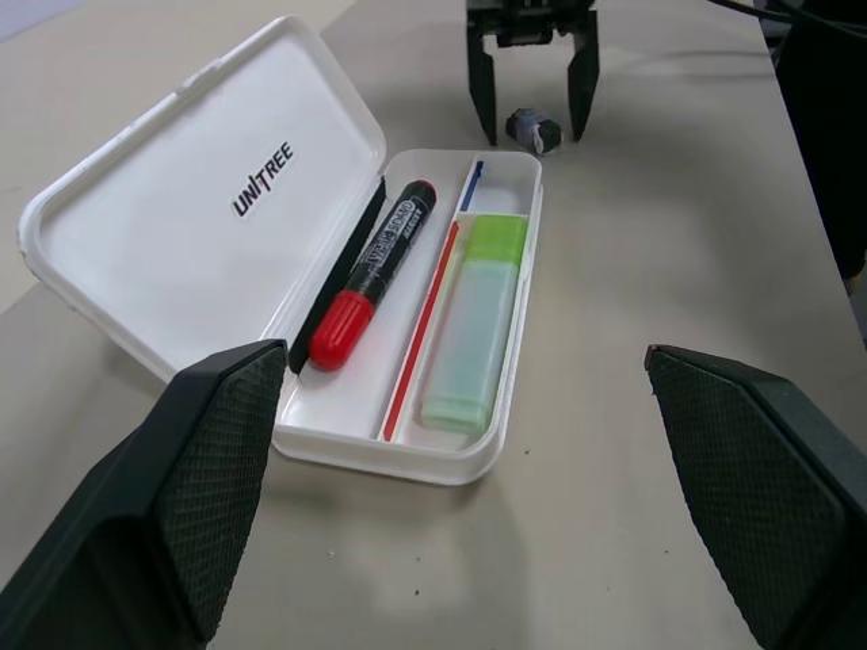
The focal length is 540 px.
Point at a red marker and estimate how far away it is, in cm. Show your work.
Location: (370, 279)
Endpoints: (355, 265), (388, 284)
Size in pixels = sqrt((388 - 355)^2 + (284 - 265)^2) = 38 px
Actual size: about 1.7 cm
Distance from the camera = focal length * actual size / size in pixels = 540 * 1.7 / 38 = 24.2 cm
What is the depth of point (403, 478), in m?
0.185
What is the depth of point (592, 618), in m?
0.148
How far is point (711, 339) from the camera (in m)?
0.213
